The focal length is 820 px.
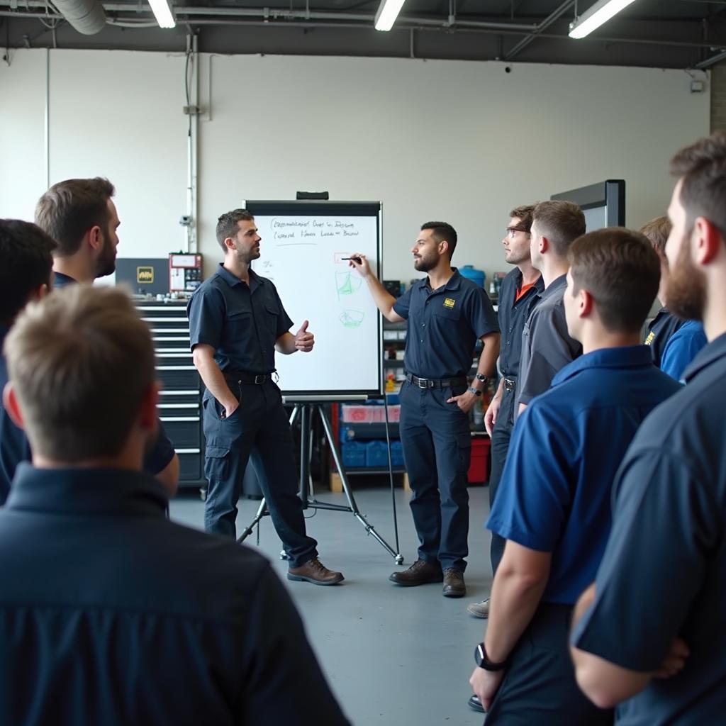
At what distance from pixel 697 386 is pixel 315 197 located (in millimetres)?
3901

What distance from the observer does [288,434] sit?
4.08m

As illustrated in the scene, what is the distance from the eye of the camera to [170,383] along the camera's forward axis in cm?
630

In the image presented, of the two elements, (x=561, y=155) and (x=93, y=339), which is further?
(x=561, y=155)

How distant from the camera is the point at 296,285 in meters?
4.70

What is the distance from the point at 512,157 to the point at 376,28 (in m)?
1.99

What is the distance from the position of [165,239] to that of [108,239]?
510cm

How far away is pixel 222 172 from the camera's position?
7.25 m

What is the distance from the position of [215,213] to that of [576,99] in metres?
3.49

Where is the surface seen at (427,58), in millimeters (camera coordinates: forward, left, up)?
(7484, -582, 2764)

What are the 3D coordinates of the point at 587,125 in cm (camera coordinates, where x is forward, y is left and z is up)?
(768, -209, 221)

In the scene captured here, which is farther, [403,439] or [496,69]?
[496,69]

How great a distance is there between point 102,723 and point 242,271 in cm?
335

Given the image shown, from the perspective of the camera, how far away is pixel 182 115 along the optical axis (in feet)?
23.6

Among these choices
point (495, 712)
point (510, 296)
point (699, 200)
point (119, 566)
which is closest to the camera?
point (119, 566)

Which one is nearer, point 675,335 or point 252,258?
point 675,335

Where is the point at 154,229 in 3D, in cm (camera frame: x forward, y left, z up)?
(721, 182, 117)

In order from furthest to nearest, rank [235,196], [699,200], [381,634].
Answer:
[235,196] > [381,634] > [699,200]

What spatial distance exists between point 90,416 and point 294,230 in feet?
12.9

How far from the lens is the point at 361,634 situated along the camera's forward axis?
11.5 ft

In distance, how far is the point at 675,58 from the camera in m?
7.80

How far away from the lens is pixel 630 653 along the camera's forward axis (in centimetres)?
101

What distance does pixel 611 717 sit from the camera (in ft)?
5.02
